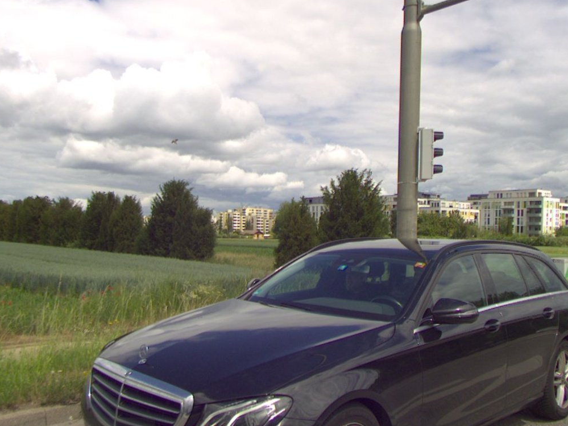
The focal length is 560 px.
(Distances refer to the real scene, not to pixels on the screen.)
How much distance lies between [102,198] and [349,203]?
1153 inches

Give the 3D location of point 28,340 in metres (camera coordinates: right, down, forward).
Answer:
(-5.35, 2.57, 11.33)

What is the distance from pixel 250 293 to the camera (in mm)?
4554

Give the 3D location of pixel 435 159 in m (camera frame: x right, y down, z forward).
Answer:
(2.61, -0.89, 10.14)

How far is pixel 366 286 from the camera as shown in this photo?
197 inches

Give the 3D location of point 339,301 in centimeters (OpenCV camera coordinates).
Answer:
(49, 76, 508)

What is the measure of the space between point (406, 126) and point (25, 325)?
884 cm

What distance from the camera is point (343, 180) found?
2633cm

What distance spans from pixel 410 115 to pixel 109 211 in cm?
4048

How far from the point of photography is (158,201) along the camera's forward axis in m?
38.8

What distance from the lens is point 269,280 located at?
458cm

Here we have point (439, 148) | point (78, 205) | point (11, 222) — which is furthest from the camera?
point (11, 222)

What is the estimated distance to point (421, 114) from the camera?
10377mm

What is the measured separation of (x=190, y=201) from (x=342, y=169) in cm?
1398

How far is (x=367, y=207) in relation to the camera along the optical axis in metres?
26.3

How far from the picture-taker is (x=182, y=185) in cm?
3888

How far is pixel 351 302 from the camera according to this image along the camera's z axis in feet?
16.2

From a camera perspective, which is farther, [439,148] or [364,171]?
[364,171]

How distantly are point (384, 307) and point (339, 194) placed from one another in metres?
22.1

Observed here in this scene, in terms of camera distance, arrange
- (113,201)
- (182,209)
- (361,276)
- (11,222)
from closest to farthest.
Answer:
(361,276) → (182,209) → (113,201) → (11,222)

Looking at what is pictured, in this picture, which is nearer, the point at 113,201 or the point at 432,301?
the point at 432,301

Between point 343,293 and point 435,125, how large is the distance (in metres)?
5.93

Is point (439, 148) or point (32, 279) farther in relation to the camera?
point (32, 279)
